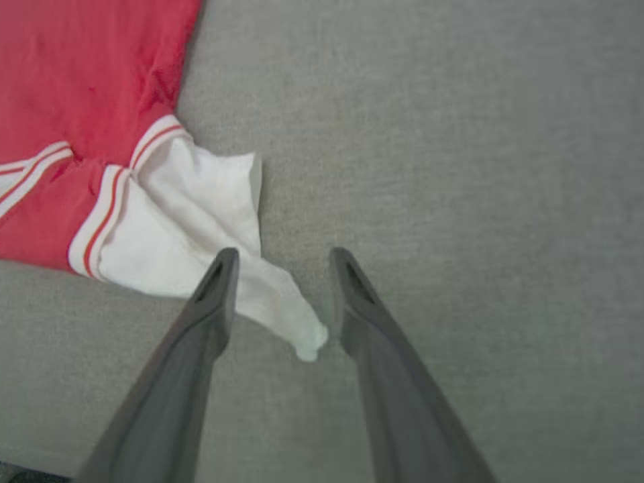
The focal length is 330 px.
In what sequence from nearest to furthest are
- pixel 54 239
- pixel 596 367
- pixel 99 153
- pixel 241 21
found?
pixel 596 367, pixel 54 239, pixel 99 153, pixel 241 21

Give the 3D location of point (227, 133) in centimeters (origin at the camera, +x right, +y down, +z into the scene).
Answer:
(-5.2, -6.0, 17.4)

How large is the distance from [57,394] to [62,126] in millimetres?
161

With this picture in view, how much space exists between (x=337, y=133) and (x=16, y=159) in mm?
203

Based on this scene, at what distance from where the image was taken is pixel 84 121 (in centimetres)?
18.4

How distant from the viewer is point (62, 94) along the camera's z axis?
195 mm

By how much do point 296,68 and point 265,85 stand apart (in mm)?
19

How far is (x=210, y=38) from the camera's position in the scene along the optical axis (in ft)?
0.648

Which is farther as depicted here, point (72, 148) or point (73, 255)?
point (72, 148)

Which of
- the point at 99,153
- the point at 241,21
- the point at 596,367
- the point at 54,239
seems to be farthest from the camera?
the point at 241,21

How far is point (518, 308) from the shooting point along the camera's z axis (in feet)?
0.451

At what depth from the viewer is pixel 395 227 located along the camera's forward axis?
15.1cm

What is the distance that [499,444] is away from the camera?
0.419ft

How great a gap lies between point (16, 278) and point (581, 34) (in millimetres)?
335

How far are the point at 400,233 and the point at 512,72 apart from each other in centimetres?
9.5

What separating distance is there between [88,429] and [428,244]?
0.603 feet

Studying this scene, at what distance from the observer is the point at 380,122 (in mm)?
164

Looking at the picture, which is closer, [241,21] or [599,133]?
[599,133]

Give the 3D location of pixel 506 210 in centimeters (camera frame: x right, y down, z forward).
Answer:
(7.7, -1.3, 14.7)

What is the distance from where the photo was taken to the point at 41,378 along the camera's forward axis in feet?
0.513

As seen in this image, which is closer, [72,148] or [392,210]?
[392,210]

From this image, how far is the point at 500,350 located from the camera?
135mm

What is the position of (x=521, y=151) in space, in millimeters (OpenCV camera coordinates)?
(86, -39, 152)
